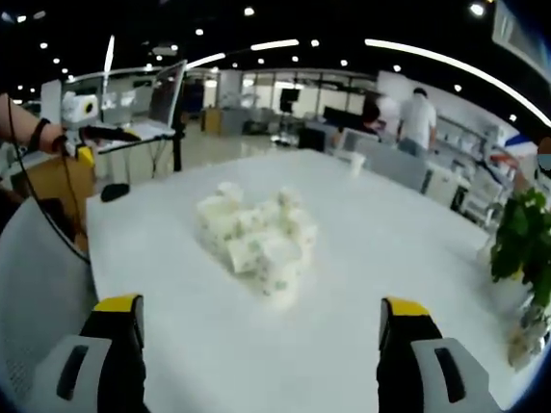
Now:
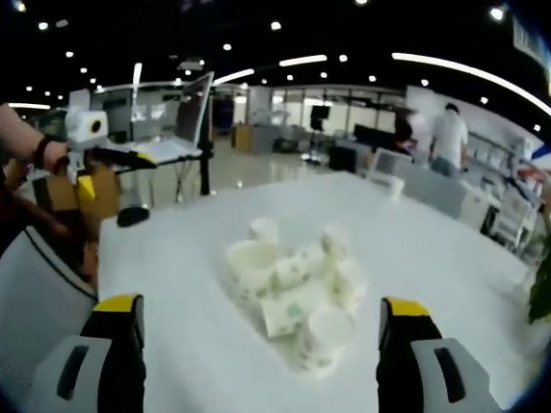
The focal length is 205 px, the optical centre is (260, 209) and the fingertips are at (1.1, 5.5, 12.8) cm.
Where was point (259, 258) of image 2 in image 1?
[225, 210]
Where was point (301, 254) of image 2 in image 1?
[260, 208]
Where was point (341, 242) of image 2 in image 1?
[294, 199]
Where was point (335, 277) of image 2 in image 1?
[288, 223]
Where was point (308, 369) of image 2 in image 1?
[269, 294]
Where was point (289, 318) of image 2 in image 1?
[251, 253]
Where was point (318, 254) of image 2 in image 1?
[275, 208]
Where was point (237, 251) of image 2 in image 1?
[206, 205]
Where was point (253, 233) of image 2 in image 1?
[220, 192]
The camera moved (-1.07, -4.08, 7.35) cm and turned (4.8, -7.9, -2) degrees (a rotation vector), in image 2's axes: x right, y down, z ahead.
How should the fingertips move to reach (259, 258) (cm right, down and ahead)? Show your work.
In image 1: (225, 210)
Lens distortion: small
With the camera's turn undone = (225, 210) rotated by (-4.8, 7.9, 2) degrees = (253, 226)
Disparity in y = 226 - 258 = -32 px
Pixels from centre = 226 - 209 = 17 px
Depth = (focal length * move down - pixels from centre * move ahead) / disparity = (205 * (-4.08) - 17 * 7.35) / (-32) = (-836.4 - 124.95) / (-32) = -961.35 / (-32) = 30.0 cm
Right of the camera: about -0.1 cm
Down from the camera: about 7.4 cm
From the fingertips = (right, down, depth) - fingertips = (-0.1, 7.4, 30.0) - (1.1, 5.5, 12.8) = (-1.2, 1.9, 17.2) cm
If I closed now, would that point be between the fingertips? no
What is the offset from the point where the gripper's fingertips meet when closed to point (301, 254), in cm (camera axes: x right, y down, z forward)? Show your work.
In image 1: (260, 208)
Lens distortion: too large to triangulate
Depth by eye: about 31.6 cm
Right of the camera: about 6.4 cm
Down from the camera: about 7.2 cm
From the fingertips = (right, down, depth) - fingertips = (6.4, 7.2, 31.6) - (1.1, 5.5, 12.8) = (5.3, 1.7, 18.8) cm
If I closed now, would that point be between the fingertips? no
